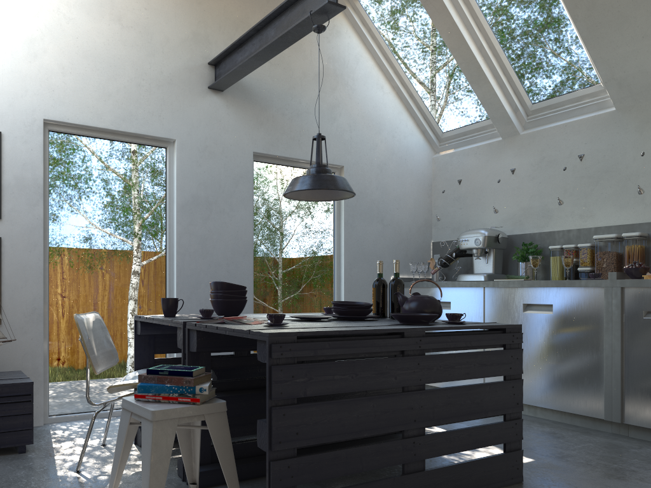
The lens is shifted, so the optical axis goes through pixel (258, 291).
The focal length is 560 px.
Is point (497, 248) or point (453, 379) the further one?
point (497, 248)

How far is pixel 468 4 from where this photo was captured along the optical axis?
447 cm

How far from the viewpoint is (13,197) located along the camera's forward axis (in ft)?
12.3

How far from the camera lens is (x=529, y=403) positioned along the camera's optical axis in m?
4.26

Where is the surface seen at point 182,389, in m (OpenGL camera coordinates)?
(-0.30, -0.39, -2.21)

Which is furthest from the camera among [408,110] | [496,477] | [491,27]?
[408,110]

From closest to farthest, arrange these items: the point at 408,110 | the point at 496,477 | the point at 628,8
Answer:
the point at 496,477 < the point at 628,8 < the point at 408,110

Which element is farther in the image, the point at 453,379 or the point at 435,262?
the point at 435,262

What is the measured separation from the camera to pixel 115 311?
13.8 feet

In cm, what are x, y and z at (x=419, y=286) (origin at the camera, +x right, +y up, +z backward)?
(152, 5, -518)

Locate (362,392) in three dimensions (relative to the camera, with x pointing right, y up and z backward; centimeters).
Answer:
(59, -57, -313)

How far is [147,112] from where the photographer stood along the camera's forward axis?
4.23 meters

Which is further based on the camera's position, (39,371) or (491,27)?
(491,27)

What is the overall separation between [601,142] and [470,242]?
1.23m

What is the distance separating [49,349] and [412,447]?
2.66 m

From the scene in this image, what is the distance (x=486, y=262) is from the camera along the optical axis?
4.83 meters

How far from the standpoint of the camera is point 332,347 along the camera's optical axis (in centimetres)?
219

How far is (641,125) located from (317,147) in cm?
263

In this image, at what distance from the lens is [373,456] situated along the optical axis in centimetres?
230

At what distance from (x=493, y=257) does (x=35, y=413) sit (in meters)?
3.94

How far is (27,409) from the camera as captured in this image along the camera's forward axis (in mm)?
3206

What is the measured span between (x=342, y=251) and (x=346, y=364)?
3.09 meters

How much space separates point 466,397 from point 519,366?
0.41 meters
